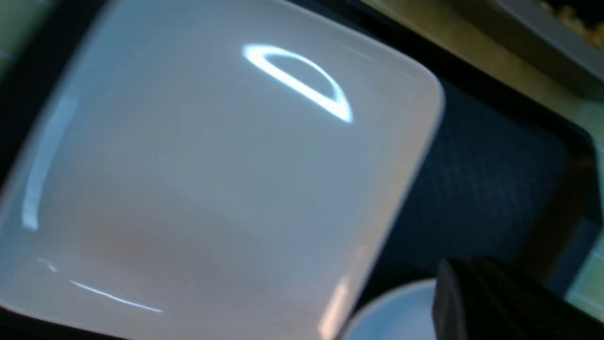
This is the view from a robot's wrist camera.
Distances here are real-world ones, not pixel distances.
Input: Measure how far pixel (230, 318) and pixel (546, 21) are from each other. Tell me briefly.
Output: Straight-line distance, pixel (230, 318) to pixel (546, 21): 274 mm.
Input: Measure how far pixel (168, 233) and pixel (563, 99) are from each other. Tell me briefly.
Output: Straight-line distance, pixel (168, 233) to pixel (563, 99): 313 mm.
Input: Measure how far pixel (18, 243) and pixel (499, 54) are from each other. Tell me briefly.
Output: Straight-line distance, pixel (18, 243) to pixel (499, 54): 357 mm.
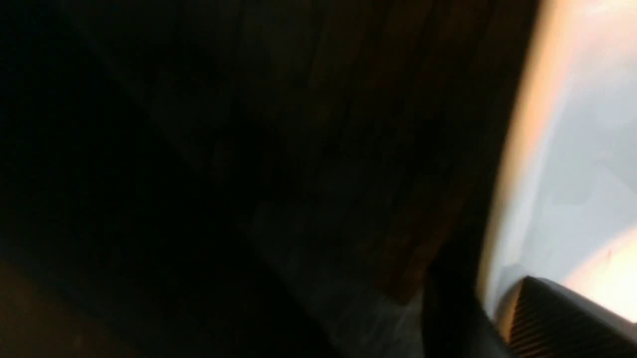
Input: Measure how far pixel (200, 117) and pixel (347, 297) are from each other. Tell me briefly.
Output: Straight-line distance, pixel (200, 117) to pixel (347, 297): 61 mm.
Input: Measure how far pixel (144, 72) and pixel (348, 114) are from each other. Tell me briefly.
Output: Straight-line distance, pixel (144, 72) to pixel (348, 114): 35 mm.
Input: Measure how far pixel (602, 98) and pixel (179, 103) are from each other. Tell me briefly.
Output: Straight-line distance, pixel (602, 98) to pixel (179, 103): 88 mm.
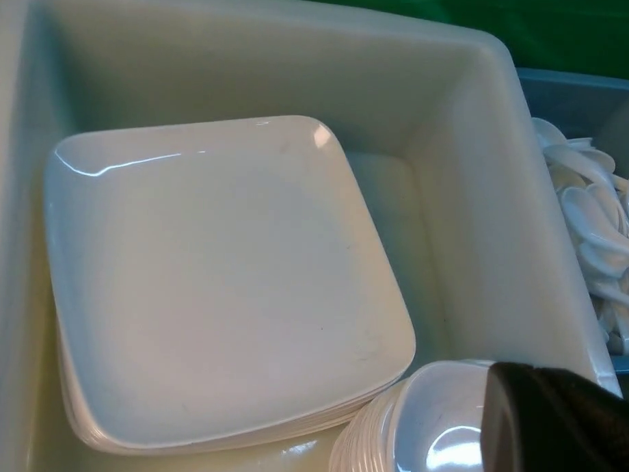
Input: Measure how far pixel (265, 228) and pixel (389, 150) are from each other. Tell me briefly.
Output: Straight-line distance, pixel (265, 228) to pixel (389, 150): 204 mm.
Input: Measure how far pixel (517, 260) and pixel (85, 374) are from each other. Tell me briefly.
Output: Straight-line distance, pixel (517, 260) to pixel (85, 374): 312 mm.
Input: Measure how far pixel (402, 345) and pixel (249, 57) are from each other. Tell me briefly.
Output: Straight-line distance, pixel (402, 345) to pixel (249, 57): 254 mm.
